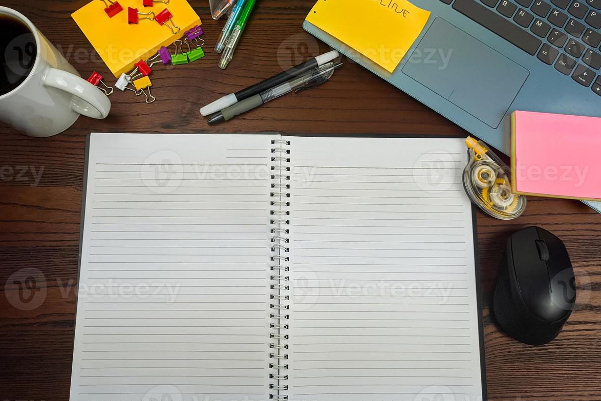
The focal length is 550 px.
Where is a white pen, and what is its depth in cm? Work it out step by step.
Location: (269, 83)
Edges: (202, 113), (338, 53)
Span in pixels = √((338 − 202)² + (113 − 53)²) = 149 px
Real span ≈ 14.3 cm
Distance = focal length × real span / span in pixels = 550 × 14.3 / 149 = 52.8 cm
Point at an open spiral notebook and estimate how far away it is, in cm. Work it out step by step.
Location: (276, 281)
Edges: (82, 277), (477, 281)
Span in pixels = √((477 − 82)² + (281 − 277)²) = 395 px
Real span ≈ 36.1 cm
Distance = focal length × real span / span in pixels = 550 × 36.1 / 395 = 50.3 cm
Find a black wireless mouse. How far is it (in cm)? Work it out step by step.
Location: (534, 288)
Edges: (530, 344), (537, 227)
Span in pixels = √((537 − 530)² + (344 − 227)²) = 117 px
Real span ≈ 10.1 cm
Distance = focal length × real span / span in pixels = 550 × 10.1 / 117 = 47.5 cm
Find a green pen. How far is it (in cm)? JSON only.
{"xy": [247, 11], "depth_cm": 52.9}
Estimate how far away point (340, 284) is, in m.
0.501
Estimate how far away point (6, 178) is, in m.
0.514
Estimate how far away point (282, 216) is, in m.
0.509
